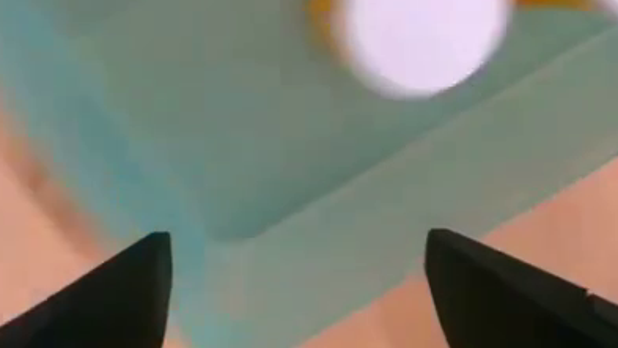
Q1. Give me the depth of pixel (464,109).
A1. 0.221m

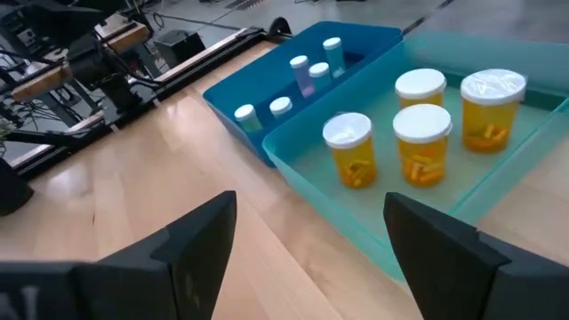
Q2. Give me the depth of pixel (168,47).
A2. 2.597m

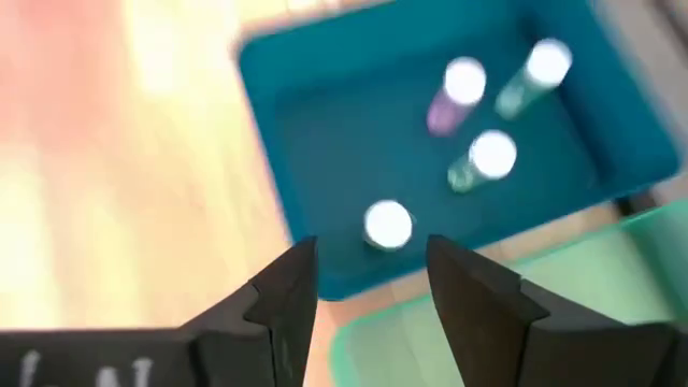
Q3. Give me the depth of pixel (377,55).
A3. 0.292m

